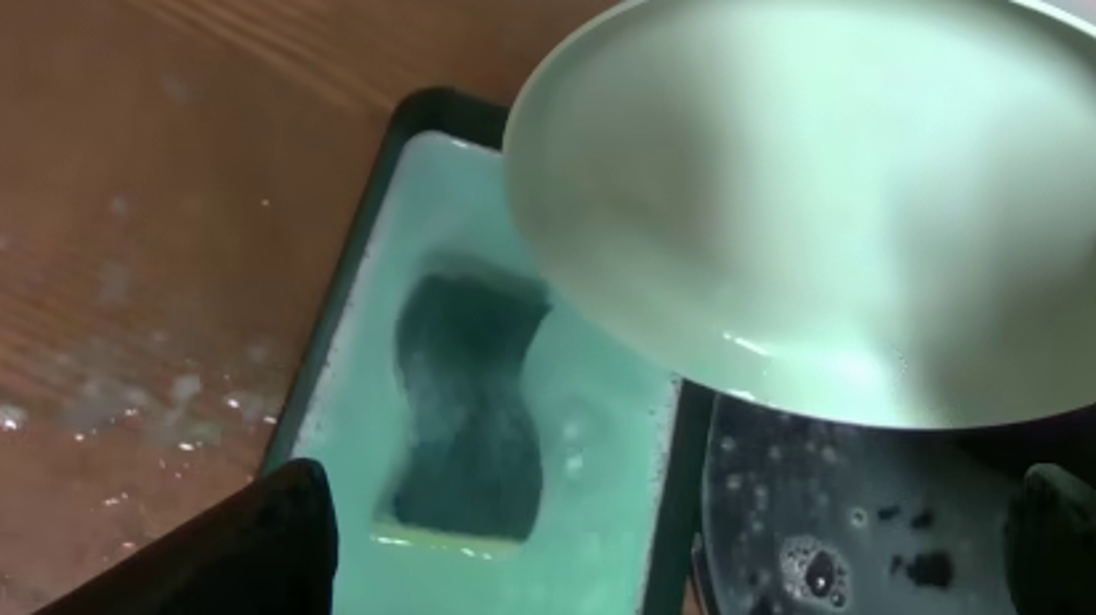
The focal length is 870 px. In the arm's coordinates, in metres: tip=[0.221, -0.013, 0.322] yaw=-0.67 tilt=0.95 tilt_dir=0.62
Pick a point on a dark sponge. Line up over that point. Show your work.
Dark sponge: pixel (472, 403)
Where the gripper would land: (390, 579)
Error right in the picture ≈ 0.027 m
Error up in the picture ≈ 0.079 m
Picture right, in the arm's axes = (cos(yaw), sin(yaw)) = (cos(-0.67), sin(-0.67)) = (0.784, -0.621)
Picture up, in the arm's axes = (-sin(yaw), cos(yaw)) = (0.621, 0.784)
Move = error right · picture right + error up · picture up = 0.027 · (0.784, -0.621) + 0.079 · (0.621, 0.784) = (0.070, 0.045) m
Target = tip + move = (0.221, -0.013) + (0.070, 0.045) = (0.291, 0.032) m
Length of the move = √(0.070² + 0.045²) = 0.083 m
Lined up to begin with (within 0.02 m)? 0.083 ≥ 0.02, so no
